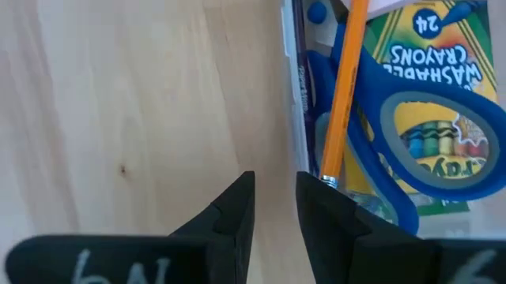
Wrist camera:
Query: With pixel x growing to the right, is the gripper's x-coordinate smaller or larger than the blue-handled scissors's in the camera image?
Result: smaller
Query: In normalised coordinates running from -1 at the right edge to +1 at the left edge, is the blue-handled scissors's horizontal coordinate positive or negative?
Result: negative
